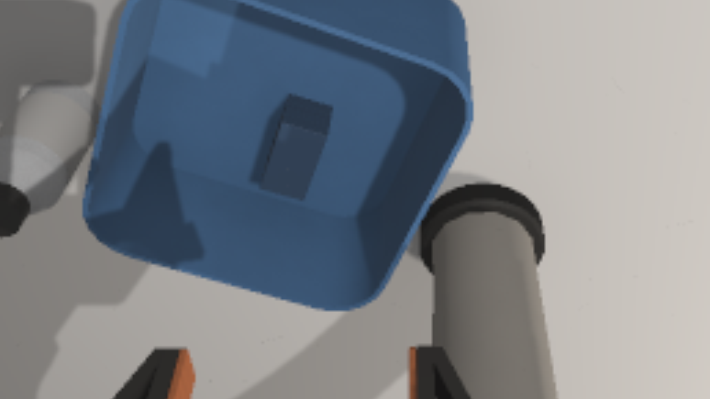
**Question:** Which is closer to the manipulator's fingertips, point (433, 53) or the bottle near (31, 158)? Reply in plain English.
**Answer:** Point (433, 53) is nearest.

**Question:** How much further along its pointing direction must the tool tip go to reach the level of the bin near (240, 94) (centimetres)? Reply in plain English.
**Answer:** 33.5 centimeters or so.

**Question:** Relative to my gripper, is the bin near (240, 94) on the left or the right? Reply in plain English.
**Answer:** Left, as far as I can tell.

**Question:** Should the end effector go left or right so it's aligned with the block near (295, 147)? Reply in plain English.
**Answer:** Going by the photo, left.

